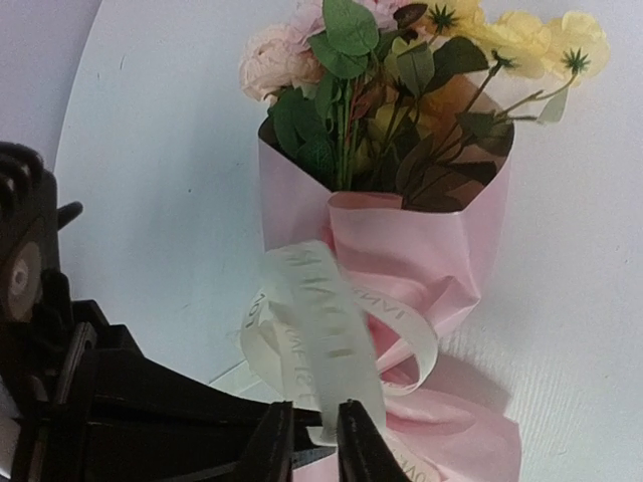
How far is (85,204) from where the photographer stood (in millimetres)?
413

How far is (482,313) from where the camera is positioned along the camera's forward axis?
0.760 feet

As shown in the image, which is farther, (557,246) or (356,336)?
(557,246)

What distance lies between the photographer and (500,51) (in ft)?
0.57

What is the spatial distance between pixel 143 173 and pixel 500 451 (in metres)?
0.43

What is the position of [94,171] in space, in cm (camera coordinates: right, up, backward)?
(-30.3, 9.7, -40.7)

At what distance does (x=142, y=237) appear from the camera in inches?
14.23

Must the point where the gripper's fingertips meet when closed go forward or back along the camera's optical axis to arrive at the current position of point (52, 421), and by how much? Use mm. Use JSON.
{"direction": "back", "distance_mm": 21}

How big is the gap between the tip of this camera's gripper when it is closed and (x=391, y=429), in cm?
12.8

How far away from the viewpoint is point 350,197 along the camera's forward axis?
185 millimetres

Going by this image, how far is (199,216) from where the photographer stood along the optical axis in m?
0.33

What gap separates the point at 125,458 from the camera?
0.238 ft

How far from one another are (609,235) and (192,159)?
0.38 metres

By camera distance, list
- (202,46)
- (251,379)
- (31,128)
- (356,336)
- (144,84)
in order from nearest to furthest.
(356,336) < (251,379) < (202,46) < (144,84) < (31,128)

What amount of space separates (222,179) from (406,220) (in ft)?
0.73

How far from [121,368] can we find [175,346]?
0.890 ft

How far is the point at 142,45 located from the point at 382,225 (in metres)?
0.44

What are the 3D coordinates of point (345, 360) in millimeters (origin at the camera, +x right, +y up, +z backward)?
(10, -41, -113)

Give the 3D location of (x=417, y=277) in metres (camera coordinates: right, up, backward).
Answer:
(0.052, -0.018, -0.169)

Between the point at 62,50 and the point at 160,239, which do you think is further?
the point at 62,50

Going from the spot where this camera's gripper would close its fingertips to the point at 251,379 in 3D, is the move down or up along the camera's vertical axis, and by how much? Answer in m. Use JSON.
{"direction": "down", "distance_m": 0.077}

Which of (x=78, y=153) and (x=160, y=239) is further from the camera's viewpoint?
(x=78, y=153)

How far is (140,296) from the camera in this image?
1.187ft

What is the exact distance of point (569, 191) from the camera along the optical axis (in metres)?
0.21

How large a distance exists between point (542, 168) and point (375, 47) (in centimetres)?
14.9

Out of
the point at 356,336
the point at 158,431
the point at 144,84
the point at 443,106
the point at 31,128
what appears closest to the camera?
the point at 158,431

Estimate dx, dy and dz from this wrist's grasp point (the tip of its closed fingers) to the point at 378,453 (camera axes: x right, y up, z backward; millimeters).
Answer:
(11, 6, 30)
